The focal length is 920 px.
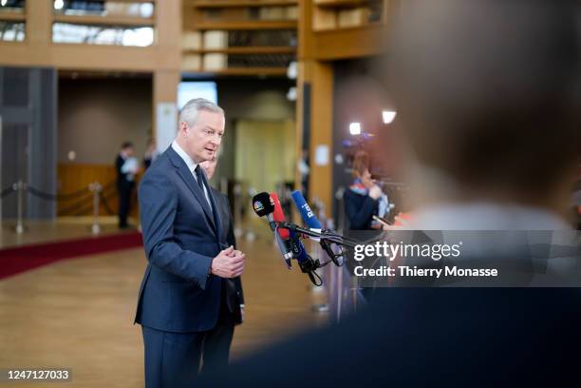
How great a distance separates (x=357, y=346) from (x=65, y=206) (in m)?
15.7

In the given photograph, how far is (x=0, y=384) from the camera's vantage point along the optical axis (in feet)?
15.3

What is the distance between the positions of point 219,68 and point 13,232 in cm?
645

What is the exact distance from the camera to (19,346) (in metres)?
5.53

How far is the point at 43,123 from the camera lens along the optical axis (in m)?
15.8

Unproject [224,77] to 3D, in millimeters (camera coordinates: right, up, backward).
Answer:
(-1378, 2429, -19188)

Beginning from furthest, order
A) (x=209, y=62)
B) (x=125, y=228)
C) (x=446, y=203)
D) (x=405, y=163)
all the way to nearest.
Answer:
(x=209, y=62) → (x=125, y=228) → (x=405, y=163) → (x=446, y=203)

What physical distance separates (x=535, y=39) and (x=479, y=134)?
0.92ft

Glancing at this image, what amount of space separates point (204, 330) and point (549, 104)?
4.19 ft

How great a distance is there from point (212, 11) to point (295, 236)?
53.7 feet

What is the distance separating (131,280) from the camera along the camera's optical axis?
884cm

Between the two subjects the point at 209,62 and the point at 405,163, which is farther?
the point at 209,62

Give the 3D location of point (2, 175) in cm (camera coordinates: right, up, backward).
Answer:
(-477, 31, -1522)

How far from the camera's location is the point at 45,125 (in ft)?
51.7

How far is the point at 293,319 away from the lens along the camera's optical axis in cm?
262

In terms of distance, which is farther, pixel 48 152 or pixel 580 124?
pixel 48 152

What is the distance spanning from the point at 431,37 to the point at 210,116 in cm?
74

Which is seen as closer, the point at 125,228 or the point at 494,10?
the point at 494,10

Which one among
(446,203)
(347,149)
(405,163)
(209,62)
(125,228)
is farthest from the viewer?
(209,62)

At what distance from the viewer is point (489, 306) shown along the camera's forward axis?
6.22 ft

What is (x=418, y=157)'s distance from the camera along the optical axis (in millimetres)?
2480

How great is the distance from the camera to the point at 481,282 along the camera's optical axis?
1978 mm

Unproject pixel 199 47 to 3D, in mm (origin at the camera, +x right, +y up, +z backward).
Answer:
(-1794, 2902, -18172)
